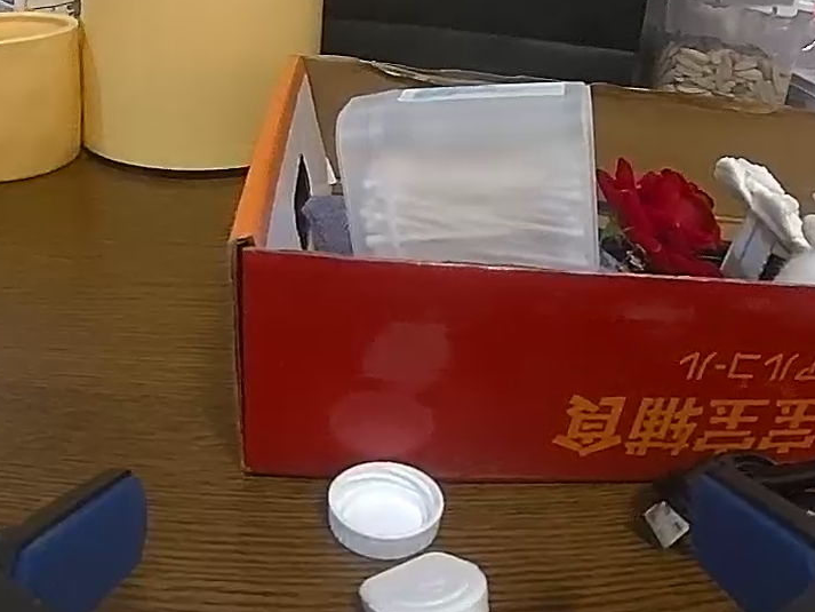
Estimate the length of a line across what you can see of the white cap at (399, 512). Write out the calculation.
Physical span: about 3.0 cm
Edge pixels: (327, 512), (442, 512)
Apparent span = 442 - 327 = 115 px
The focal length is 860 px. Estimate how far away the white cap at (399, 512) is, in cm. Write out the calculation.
Distance from the camera = focal length * physical span / apparent span = 860 * 3.0 / 115 = 22.4 cm
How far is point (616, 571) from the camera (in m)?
0.212
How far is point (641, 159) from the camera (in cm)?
44.3
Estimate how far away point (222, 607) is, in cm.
19.0
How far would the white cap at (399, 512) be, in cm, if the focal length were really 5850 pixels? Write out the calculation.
Distance from the camera = focal length * physical span / apparent span = 5850 * 3.0 / 115 = 152.6 cm
